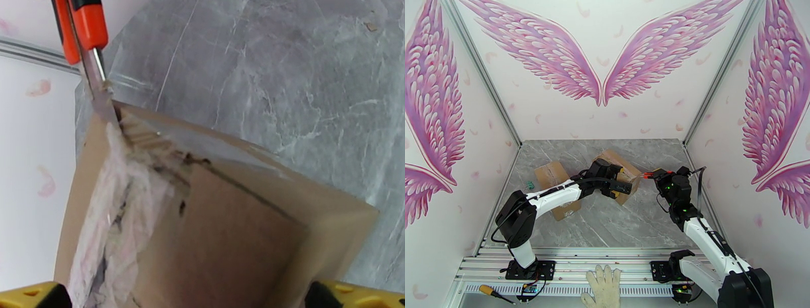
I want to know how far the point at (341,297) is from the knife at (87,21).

143 mm

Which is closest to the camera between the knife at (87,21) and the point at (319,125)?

The knife at (87,21)

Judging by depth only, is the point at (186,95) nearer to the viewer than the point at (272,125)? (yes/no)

No

